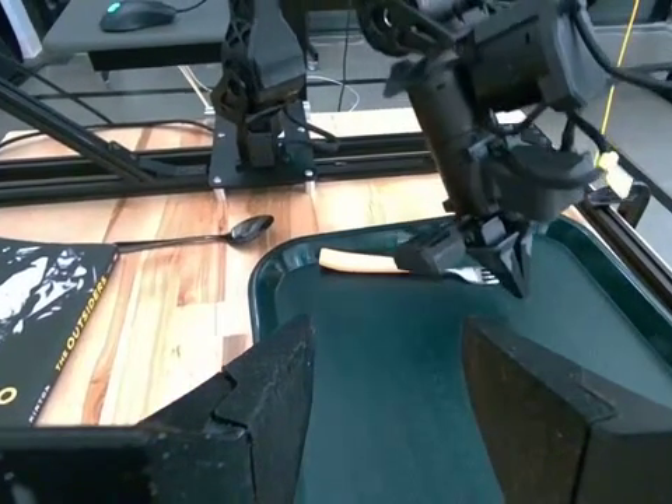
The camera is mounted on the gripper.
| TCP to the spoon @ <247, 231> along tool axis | 36.0 cm |
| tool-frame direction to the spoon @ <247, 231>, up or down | down |
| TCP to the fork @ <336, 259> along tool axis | 31.7 cm |
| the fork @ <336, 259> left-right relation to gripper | left |
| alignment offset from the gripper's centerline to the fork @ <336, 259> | left by 2.6 cm / down by 10.9 cm |
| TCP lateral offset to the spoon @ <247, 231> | left by 12.2 cm |
